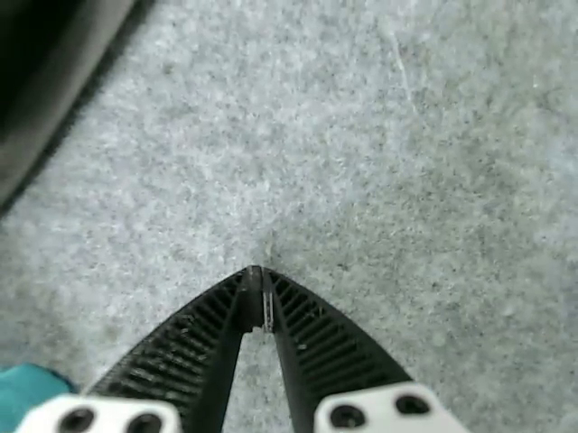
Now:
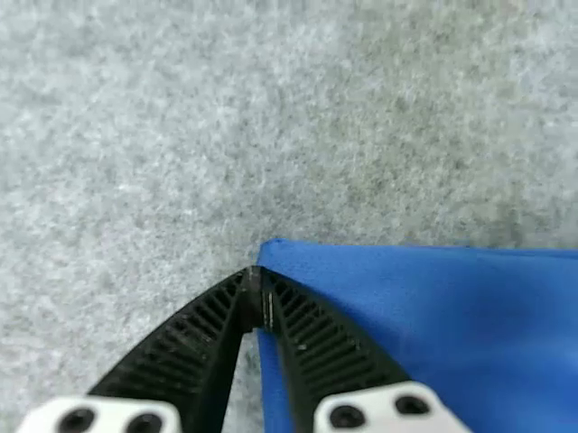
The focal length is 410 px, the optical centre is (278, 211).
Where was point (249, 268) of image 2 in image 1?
moved
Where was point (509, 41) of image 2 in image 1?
out of view
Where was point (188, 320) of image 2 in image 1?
on the gripper
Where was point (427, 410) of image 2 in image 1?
on the gripper
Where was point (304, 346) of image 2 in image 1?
on the gripper
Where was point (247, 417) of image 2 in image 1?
out of view
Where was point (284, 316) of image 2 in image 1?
on the gripper
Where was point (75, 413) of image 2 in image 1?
on the gripper
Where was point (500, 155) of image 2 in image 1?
out of view
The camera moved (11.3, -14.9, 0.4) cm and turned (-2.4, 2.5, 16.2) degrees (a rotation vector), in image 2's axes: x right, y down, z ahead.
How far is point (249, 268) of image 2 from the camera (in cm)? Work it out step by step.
Match in image 1: it moved, so can't triangulate
Estimated depth ≈ 11.7 cm
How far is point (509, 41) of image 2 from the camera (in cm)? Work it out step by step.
Match in image 1: out of view, so can't triangulate
Estimated depth ≈ 11.8 cm
